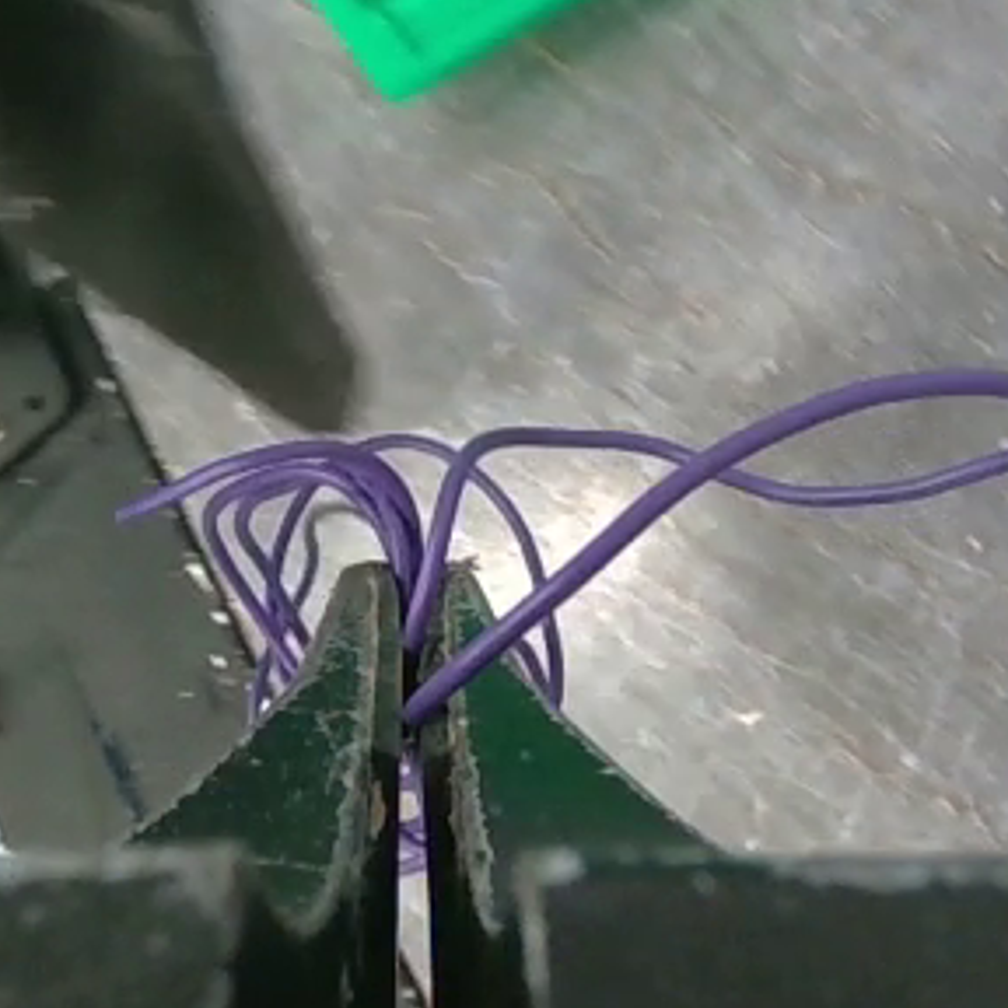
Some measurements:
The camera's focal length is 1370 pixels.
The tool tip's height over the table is 235 mm.
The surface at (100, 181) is 231 mm above the table.
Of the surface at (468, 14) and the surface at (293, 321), the surface at (293, 321) is higher.
